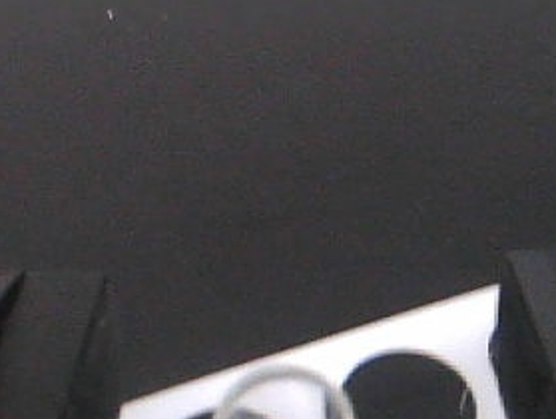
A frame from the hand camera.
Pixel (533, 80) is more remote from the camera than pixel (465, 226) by 5.2 centimeters.
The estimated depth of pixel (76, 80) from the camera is 38.9 centimeters.
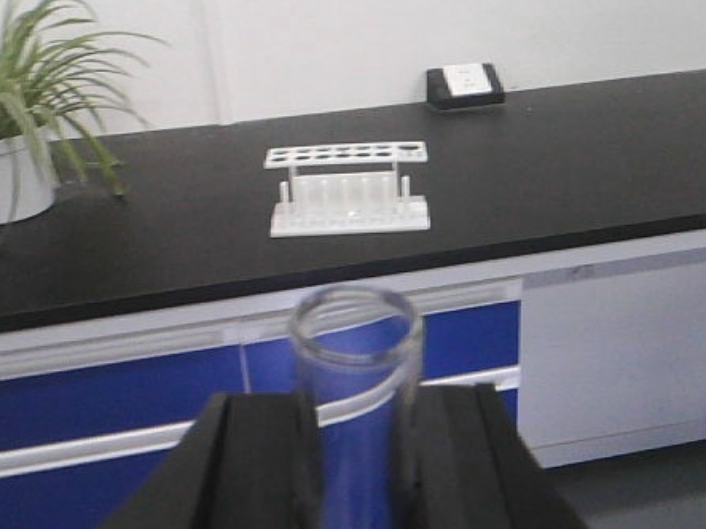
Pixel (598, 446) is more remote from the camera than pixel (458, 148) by 36.1 centimeters.
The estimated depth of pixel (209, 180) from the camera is 125.5 centimeters.
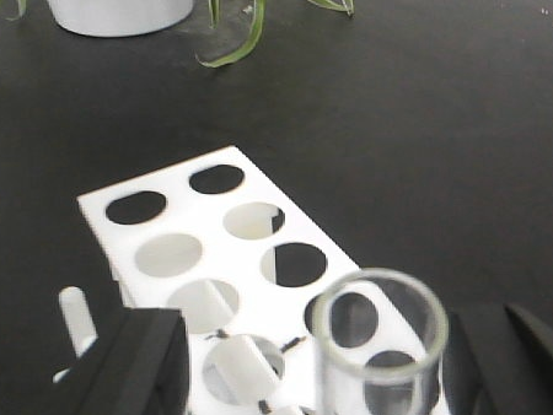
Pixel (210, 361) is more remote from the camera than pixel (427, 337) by 7.7 centimeters.
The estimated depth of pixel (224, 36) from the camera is 58.2 centimeters.
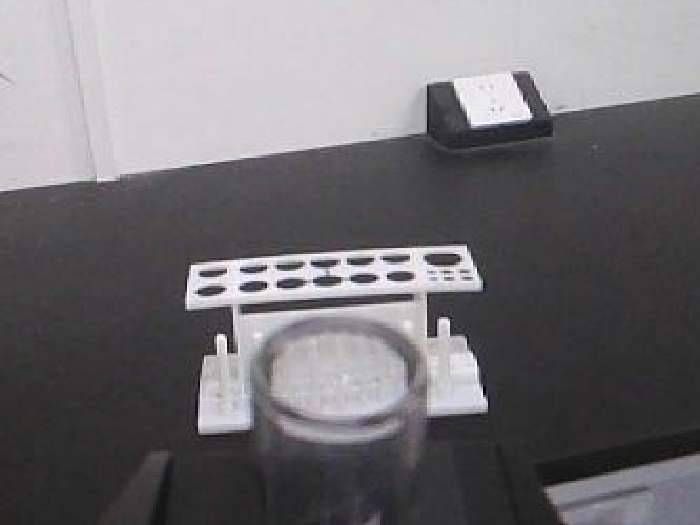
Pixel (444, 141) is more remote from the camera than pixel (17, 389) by 49.8 centimeters.
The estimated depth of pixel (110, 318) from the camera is 92.3 centimeters.
